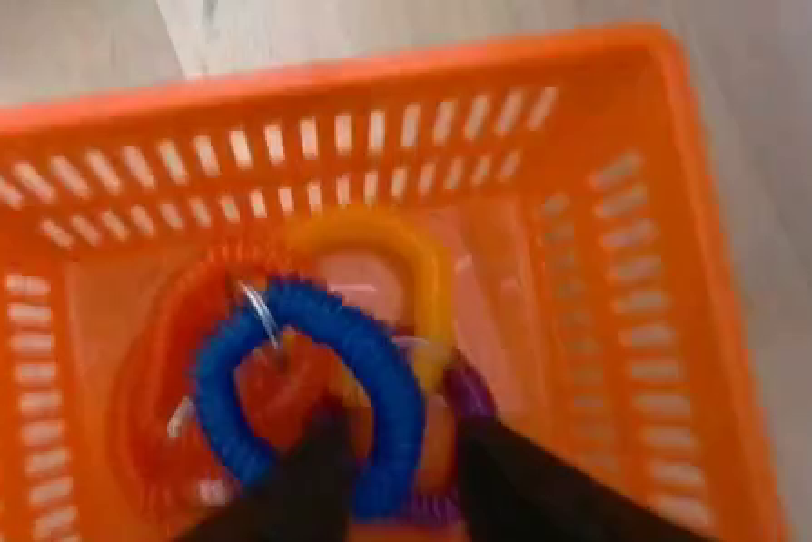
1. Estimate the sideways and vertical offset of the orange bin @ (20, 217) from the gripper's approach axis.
Left 8.3 centimetres; up 3.3 centimetres.
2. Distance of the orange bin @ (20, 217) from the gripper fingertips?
9.6 centimetres.
